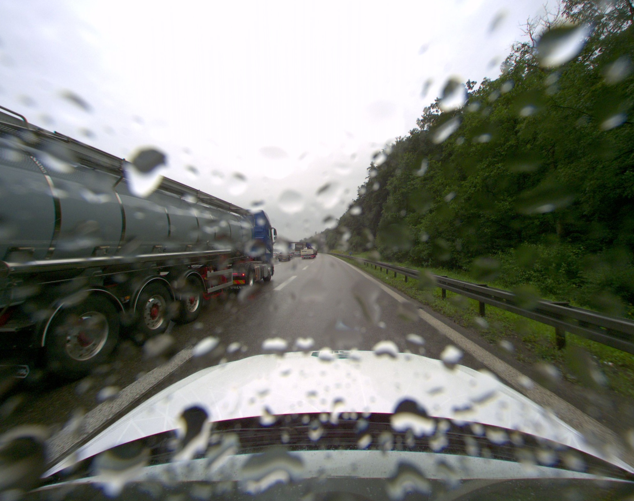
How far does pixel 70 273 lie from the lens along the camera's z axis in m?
3.86

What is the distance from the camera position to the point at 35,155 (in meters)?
3.45

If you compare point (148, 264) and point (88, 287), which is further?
point (148, 264)

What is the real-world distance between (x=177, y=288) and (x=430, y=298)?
6.35m

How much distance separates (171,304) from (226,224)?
165 inches

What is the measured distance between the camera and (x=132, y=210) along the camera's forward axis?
4770 mm

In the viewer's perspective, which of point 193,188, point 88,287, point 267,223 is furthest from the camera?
point 267,223

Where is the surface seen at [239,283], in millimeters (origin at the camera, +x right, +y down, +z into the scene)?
(-2765, 1178, 9849)

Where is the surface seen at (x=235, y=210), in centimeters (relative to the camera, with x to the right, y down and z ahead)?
(-314, -153, 1064)

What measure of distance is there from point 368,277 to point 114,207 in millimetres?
12064

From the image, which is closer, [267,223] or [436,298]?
[436,298]

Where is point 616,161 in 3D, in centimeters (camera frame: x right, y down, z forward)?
(968, -283, 817)

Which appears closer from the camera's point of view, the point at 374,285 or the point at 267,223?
the point at 374,285

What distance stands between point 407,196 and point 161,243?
3107 centimetres

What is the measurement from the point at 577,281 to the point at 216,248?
1239cm

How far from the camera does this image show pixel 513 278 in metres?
11.5

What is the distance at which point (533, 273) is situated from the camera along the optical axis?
10537mm

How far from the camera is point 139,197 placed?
5024 mm

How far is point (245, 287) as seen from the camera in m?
9.99

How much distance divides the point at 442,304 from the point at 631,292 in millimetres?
6077

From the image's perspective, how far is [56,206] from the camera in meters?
3.47

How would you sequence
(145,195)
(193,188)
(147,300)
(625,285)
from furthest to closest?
1. (625,285)
2. (193,188)
3. (145,195)
4. (147,300)

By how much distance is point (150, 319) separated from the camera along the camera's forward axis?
192 inches
